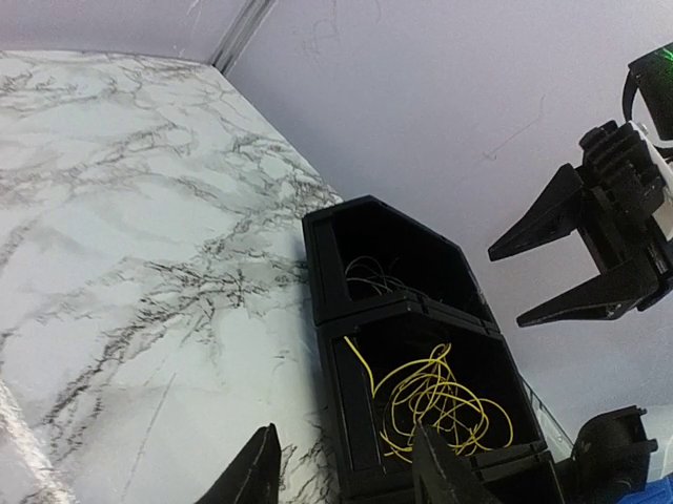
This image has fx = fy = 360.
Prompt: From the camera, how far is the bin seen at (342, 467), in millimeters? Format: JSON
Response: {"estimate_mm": 181}

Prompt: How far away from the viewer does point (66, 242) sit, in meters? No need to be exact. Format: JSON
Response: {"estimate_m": 0.18}

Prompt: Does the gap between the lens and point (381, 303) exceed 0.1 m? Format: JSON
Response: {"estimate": true}

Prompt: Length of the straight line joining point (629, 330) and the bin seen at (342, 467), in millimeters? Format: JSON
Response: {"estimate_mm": 455}

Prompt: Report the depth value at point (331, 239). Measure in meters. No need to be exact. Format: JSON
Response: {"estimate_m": 0.30}

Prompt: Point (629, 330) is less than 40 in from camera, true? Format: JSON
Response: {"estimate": true}

